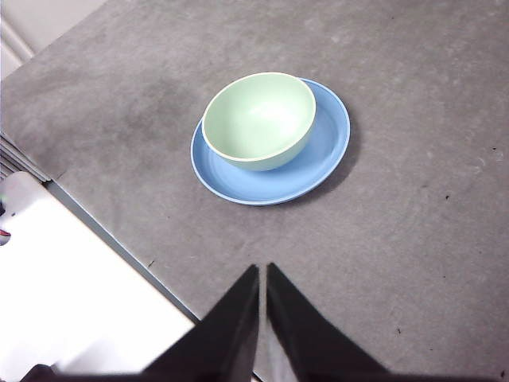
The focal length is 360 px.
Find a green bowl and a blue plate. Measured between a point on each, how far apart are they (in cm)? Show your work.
Green bowl: pixel (257, 125), depth ≈ 46.4 cm
Blue plate: pixel (280, 185), depth ≈ 41.8 cm
Offset across the image ≈ 8.3 cm
Depth offset = 46.4 − 41.8 = 4.6 cm
Total distance = √(offset across the image² + depth offset²) = √(8.3² + 4.6²) = 9.5 cm
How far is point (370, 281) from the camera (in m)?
0.346
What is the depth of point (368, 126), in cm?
44.2
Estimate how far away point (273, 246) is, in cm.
38.6
